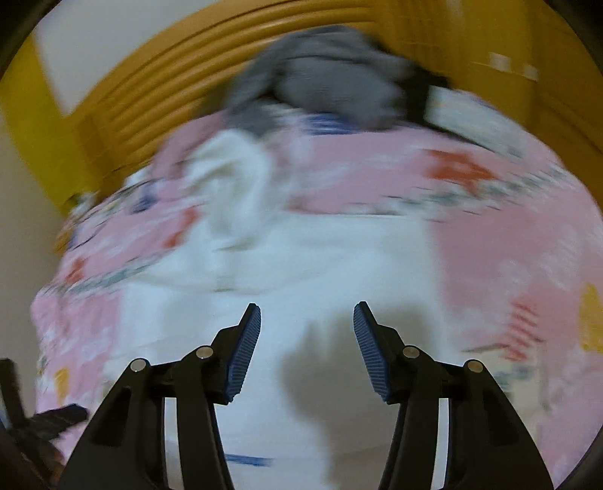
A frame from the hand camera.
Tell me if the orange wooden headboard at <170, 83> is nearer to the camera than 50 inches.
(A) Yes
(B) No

A

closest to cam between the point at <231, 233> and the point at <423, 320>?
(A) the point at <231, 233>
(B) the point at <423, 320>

B

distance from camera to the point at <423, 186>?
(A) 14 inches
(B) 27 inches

A

